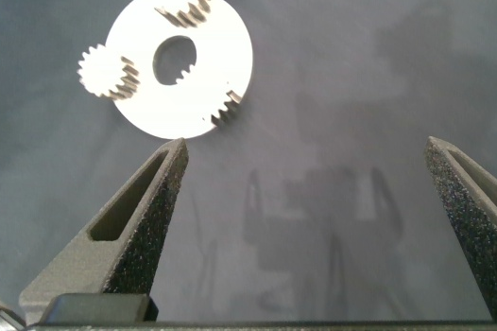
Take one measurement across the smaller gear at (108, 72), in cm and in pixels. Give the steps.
True size ≈ 3.8 cm
Edge pixels: (97, 95), (117, 55)
Apparent size = √((117 − 97)² + (95 − 55)²) = 45 px
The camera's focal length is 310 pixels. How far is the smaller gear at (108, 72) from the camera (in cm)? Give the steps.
Distance = focal length × true size ÷ apparent size = 310 × 3.8 ÷ 45 = 26.2 cm
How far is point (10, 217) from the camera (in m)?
0.310
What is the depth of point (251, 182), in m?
0.273
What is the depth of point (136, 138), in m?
0.291
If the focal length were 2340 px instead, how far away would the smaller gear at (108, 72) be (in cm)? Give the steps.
Distance = focal length × true size ÷ apparent size = 2340 × 3.8 ÷ 45 = 197.6 cm
